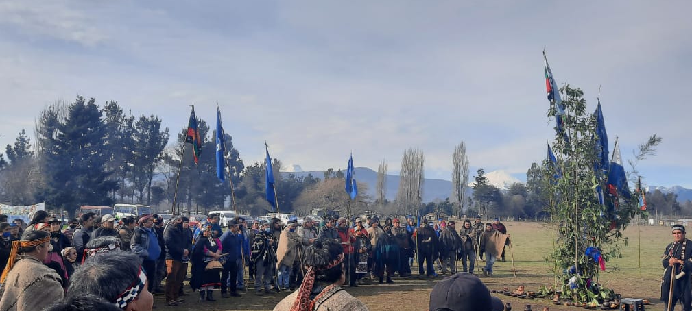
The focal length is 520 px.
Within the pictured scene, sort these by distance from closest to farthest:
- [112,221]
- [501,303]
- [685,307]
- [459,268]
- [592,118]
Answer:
[501,303]
[685,307]
[112,221]
[592,118]
[459,268]

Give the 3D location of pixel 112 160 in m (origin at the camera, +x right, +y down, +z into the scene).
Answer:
(-25.20, 0.60, 57.87)

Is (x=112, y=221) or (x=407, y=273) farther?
(x=407, y=273)

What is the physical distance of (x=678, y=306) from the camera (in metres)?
12.1

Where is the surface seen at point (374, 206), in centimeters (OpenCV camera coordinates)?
(408, 737, 7482)

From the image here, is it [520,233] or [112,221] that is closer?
[112,221]

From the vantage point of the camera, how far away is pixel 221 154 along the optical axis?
16858 mm

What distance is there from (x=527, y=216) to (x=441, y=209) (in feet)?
37.7

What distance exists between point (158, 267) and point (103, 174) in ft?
127

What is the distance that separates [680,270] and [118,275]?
32.6 feet

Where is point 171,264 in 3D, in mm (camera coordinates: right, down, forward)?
(-3997, 2509, 12181)

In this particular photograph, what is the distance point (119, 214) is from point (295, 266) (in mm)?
26854

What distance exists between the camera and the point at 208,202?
63.0m

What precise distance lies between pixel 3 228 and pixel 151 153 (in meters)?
53.7

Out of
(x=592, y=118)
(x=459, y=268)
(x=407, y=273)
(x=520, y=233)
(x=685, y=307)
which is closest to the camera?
(x=685, y=307)

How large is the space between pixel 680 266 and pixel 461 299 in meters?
9.06

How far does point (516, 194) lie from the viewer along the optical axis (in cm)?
7248

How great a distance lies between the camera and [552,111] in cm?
1307

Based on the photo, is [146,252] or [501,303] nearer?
[501,303]

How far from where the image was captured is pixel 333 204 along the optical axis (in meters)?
64.8

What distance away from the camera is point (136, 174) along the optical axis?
202 ft

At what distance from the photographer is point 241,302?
41.4 ft

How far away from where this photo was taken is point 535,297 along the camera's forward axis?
43.4 feet
